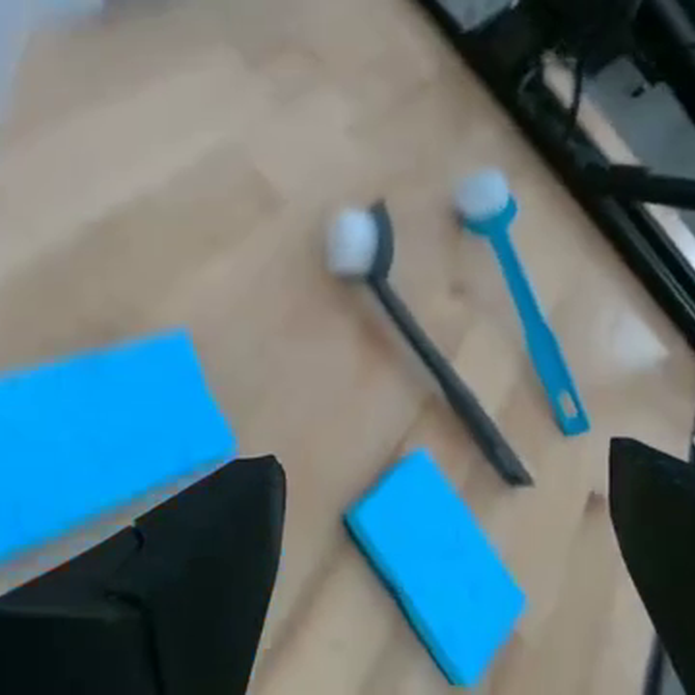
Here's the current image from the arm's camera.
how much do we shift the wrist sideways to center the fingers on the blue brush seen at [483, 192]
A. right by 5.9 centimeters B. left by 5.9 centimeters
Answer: A
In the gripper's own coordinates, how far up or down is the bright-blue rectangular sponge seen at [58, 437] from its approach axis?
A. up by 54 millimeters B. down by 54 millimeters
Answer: B
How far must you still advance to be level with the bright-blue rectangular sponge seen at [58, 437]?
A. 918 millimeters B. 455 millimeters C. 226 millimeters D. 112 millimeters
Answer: D
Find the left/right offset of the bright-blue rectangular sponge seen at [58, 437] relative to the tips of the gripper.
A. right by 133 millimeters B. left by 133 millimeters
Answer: B
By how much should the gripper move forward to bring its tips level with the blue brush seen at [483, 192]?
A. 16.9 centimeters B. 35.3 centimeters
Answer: B
